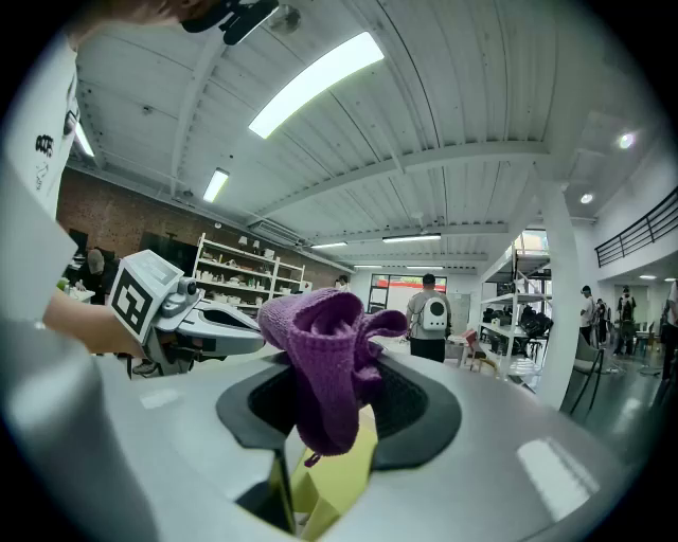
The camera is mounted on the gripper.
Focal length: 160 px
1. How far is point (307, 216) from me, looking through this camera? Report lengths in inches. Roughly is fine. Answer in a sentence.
The range from the camera to point (307, 216) is 137 inches.
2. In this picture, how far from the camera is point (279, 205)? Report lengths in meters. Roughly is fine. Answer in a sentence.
Point (279, 205) has a depth from the camera of 2.88 meters.
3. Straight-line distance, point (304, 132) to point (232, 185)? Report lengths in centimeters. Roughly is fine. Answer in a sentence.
The estimated distance from point (232, 185) to point (304, 132) is 186 centimeters.
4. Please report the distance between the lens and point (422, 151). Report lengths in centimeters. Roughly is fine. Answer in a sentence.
Seen from the camera, point (422, 151) lies at a depth of 139 centimeters.
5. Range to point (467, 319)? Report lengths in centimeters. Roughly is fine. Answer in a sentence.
Point (467, 319) is at a depth of 464 centimeters.
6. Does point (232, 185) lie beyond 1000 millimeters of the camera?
yes
